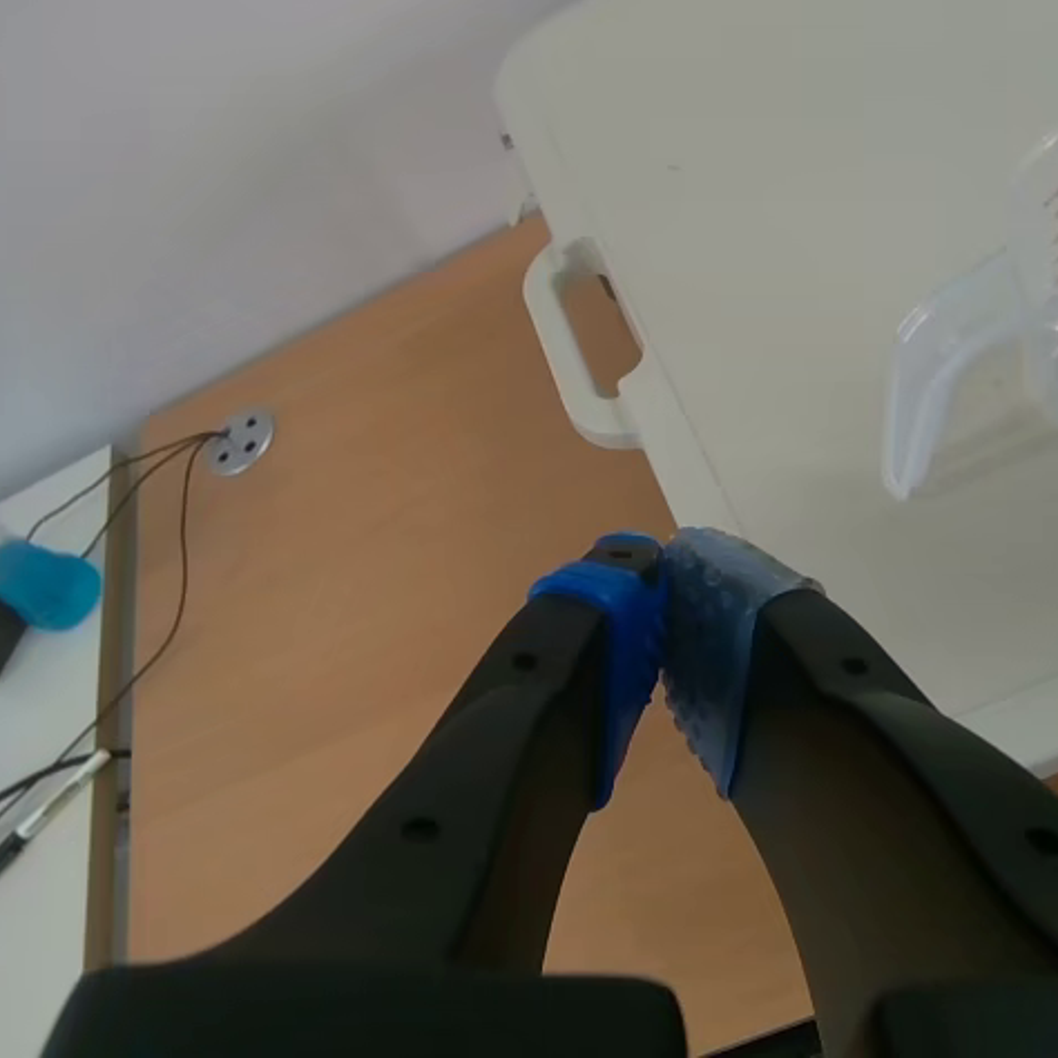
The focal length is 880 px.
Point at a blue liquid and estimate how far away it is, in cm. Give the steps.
Location: (50, 588)
Opposite edges: (1, 547), (86, 615)
Size in pixels = sqrt((86 - 1)^2 + (615 - 547)^2) = 109 px
True size ≈ 8.7 cm
Depth = focal length * true size / size in pixels = 880 * 8.7 / 109 = 70.2 cm
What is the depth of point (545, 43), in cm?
55.4
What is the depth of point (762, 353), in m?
0.378
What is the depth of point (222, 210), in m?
0.747
